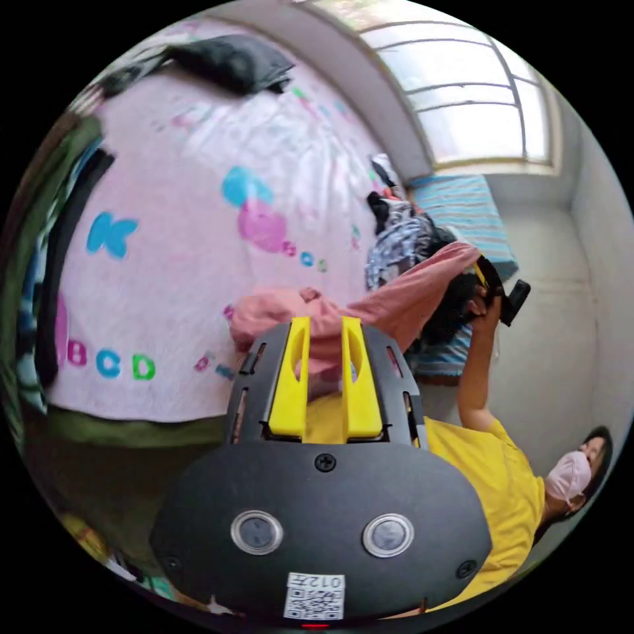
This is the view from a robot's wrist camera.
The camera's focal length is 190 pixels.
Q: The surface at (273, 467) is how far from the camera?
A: It's roughly 45 mm from the lens.
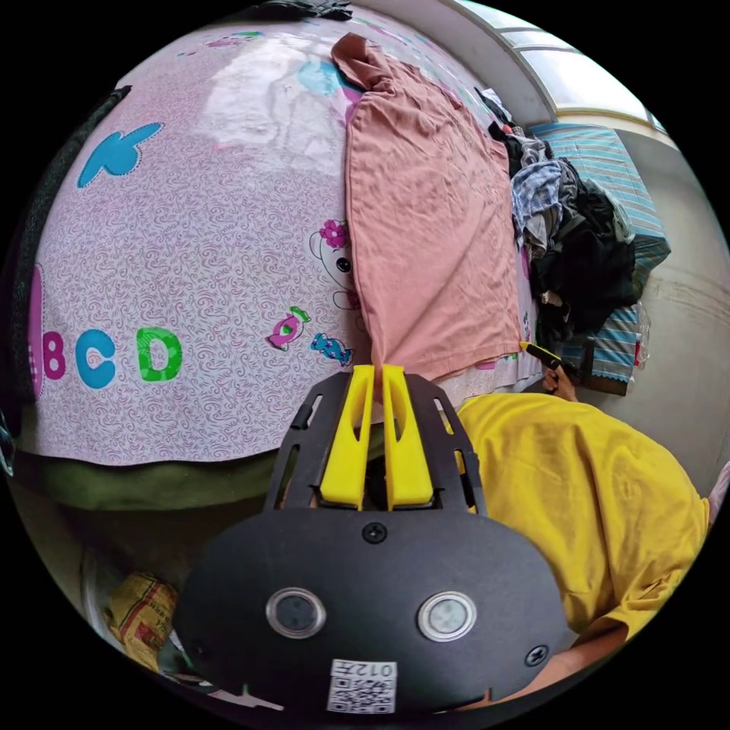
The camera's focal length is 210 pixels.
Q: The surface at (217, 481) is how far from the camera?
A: It's roughly 177 mm from the lens.
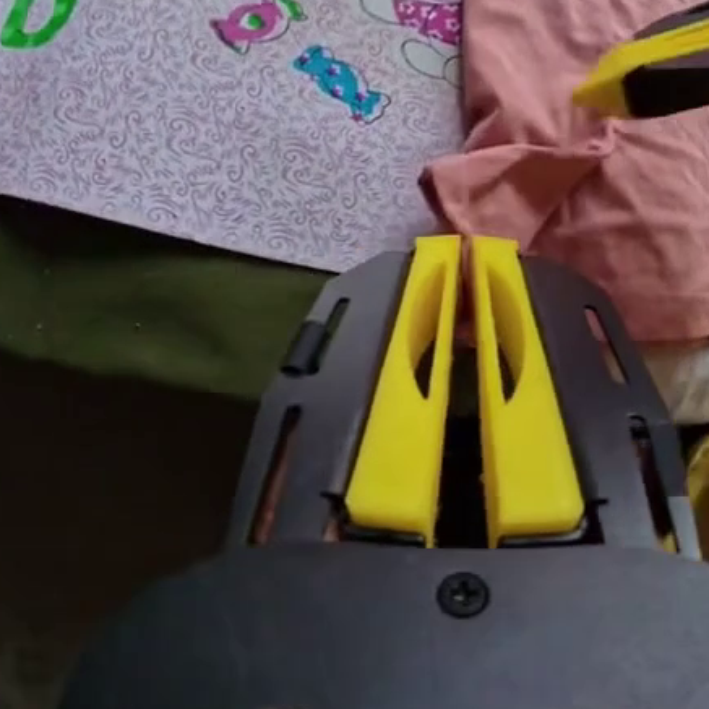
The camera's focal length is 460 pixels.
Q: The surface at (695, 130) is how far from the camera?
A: It's roughly 247 mm from the lens.
